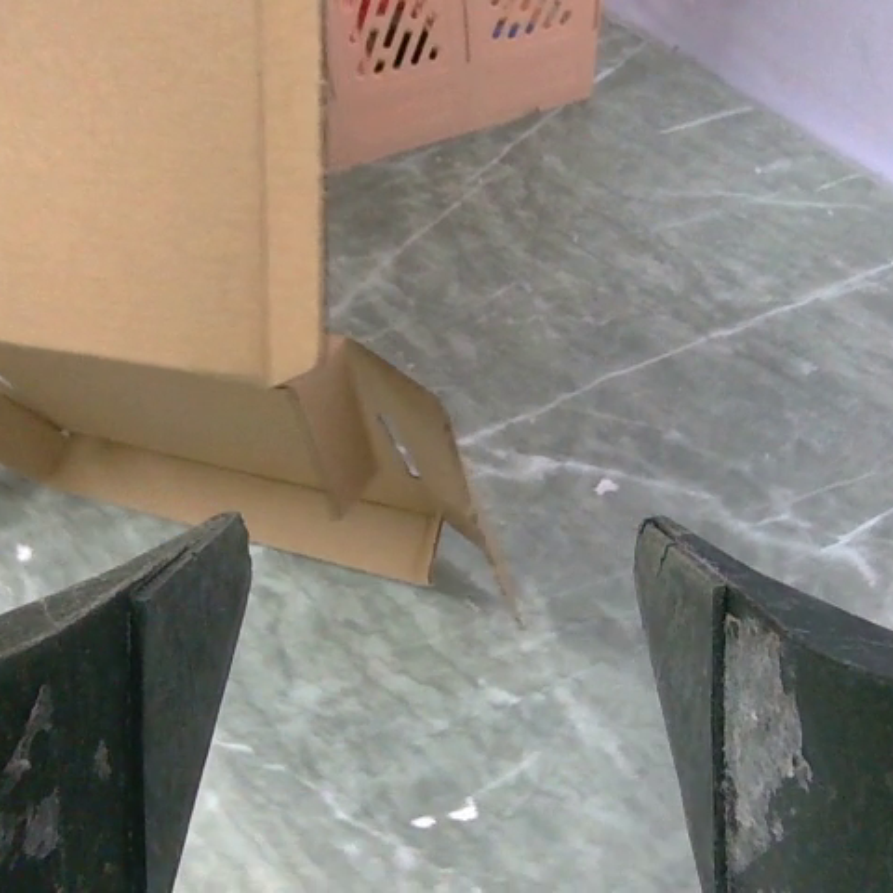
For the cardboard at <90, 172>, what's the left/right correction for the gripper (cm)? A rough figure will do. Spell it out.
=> Nine centimetres left
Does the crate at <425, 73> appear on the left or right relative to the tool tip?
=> Left
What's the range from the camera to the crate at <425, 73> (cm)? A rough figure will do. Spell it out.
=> Forty-two centimetres
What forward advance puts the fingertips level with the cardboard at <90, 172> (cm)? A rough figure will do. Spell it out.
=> Eight centimetres
